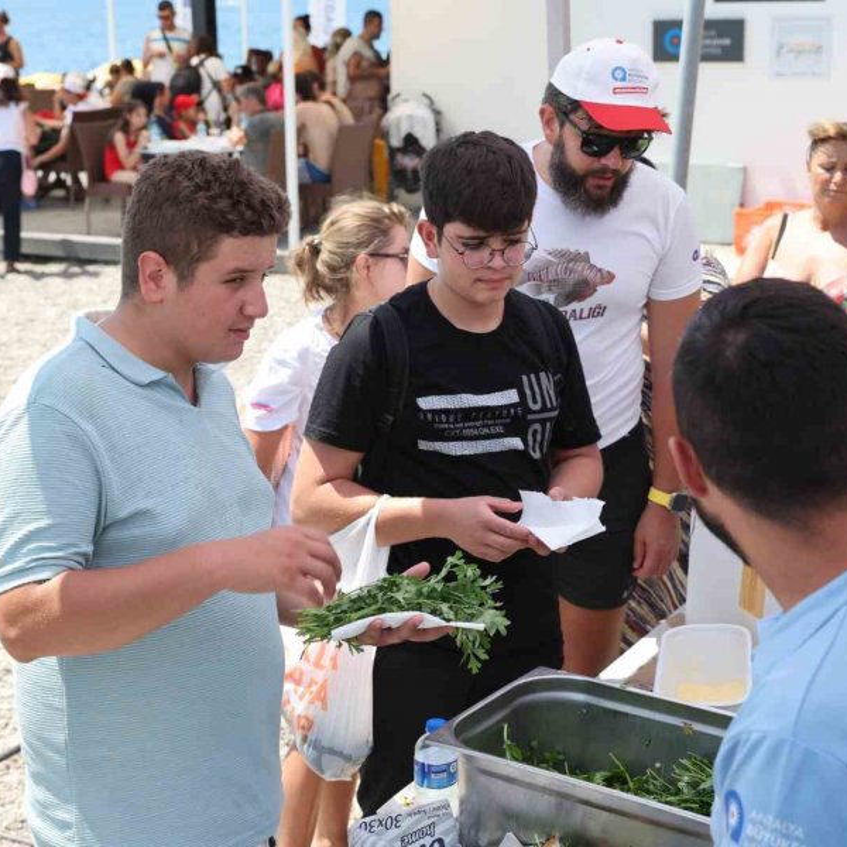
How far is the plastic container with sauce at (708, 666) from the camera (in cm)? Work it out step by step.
Opposite edges: (655, 666), (751, 666)
Real size: about 20.5 cm
Apparent size = 751 - 655 = 96 px
Focal length: about 1390 px
Depth = focal length * real size / apparent size = 1390 * 20.5 / 96 = 296.8 cm
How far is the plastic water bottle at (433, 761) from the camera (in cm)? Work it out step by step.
Opposite edges: (438, 718), (436, 800)
Real size: about 14.0 cm
Apparent size = sqrt((438 - 436)^2 + (800 - 718)^2) = 82 px
Depth = focal length * real size / apparent size = 1390 * 14.0 / 82 = 237.3 cm
